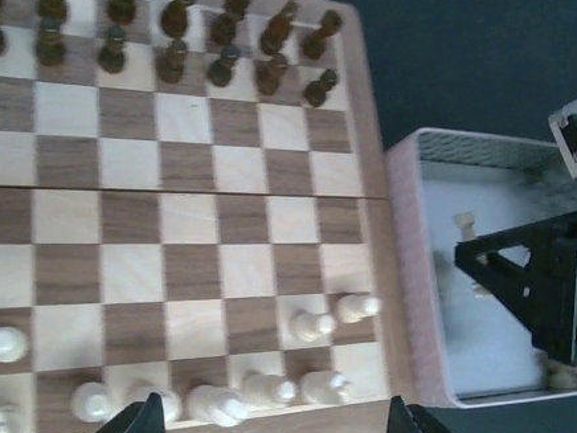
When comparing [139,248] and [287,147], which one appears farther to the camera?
[287,147]

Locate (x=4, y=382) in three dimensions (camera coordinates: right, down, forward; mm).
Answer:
(-126, 73, 221)

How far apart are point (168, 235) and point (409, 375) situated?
16.2cm

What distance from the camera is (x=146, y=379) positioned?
0.805 ft

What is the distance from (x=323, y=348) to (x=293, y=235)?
0.067 m

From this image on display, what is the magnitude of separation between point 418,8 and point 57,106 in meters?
0.303

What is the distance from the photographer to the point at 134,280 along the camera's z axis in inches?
10.10

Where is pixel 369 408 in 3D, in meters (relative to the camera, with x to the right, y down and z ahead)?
(0.046, 0.108, 0.288)

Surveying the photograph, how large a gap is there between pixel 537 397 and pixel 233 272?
0.204 meters

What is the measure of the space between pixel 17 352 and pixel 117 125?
125 mm

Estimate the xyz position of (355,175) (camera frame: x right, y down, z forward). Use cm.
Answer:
(4.2, -2.5, 33.0)

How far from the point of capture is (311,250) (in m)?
0.302

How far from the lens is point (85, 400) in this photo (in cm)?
22.9

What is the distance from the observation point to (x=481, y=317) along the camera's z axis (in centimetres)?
36.5

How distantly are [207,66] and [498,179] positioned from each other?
0.792 ft

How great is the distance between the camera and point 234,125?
0.306 metres

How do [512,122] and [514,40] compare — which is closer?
[512,122]

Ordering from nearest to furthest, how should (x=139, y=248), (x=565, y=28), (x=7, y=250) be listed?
(x=7, y=250) < (x=139, y=248) < (x=565, y=28)

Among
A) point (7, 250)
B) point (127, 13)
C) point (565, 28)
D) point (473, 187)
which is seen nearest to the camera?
point (7, 250)

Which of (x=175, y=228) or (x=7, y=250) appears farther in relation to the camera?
(x=175, y=228)

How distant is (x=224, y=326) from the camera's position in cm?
26.8

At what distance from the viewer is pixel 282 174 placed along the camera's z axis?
0.308 meters

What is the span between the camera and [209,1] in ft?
1.065
